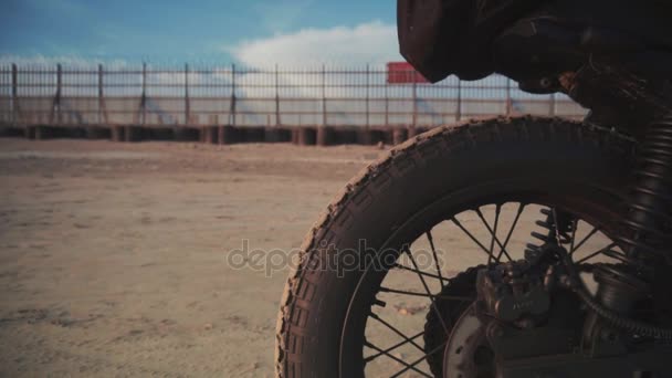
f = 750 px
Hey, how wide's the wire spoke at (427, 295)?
about 0.3 centimeters
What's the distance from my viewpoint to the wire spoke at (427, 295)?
about 111.3 centimeters
